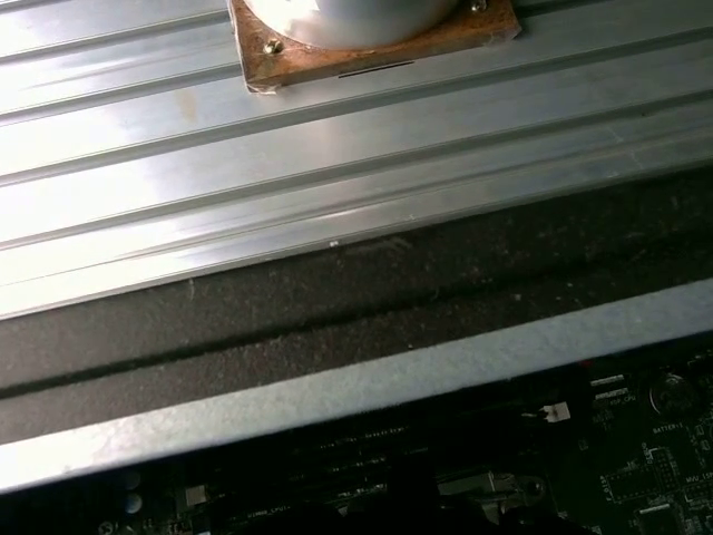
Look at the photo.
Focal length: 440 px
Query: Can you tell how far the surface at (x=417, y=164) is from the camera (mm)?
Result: 238 mm
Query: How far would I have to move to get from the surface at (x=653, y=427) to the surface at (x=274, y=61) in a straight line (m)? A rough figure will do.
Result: 0.26 m
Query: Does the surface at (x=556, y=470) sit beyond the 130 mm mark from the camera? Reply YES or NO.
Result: YES
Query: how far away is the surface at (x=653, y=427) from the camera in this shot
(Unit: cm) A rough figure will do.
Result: 18 cm
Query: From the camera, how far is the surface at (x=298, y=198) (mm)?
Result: 235 mm
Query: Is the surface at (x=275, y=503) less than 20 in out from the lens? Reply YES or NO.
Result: YES
